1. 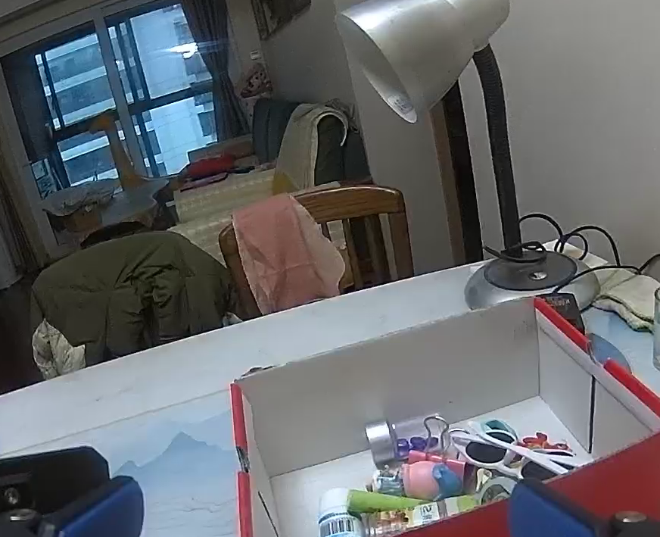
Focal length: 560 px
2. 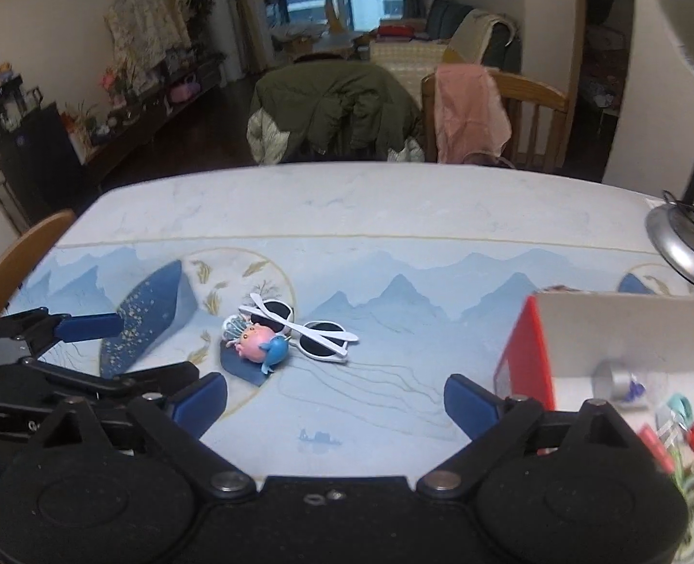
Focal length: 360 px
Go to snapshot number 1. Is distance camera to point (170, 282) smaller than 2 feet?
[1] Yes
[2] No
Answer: [2] No
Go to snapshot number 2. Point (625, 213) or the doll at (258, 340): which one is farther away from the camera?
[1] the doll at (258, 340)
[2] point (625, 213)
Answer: [2] point (625, 213)
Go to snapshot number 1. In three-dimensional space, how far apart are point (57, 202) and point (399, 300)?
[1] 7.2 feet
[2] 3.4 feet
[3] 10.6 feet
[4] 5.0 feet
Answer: [3] 10.6 feet
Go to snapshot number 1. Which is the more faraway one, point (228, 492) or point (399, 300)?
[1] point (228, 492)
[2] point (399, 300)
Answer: [2] point (399, 300)
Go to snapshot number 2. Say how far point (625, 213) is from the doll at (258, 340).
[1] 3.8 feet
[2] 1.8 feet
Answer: [2] 1.8 feet
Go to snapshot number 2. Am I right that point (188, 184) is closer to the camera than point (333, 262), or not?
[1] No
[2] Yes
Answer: [1] No
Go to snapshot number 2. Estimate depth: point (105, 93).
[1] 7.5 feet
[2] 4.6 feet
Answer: [1] 7.5 feet
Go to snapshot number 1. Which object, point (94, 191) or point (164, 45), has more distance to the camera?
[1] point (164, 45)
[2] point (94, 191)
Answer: [1] point (164, 45)
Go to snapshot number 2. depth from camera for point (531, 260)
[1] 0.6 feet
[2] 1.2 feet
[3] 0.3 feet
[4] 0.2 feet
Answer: [2] 1.2 feet
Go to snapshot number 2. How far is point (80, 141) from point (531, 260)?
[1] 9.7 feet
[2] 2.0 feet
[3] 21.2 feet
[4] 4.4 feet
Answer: [1] 9.7 feet
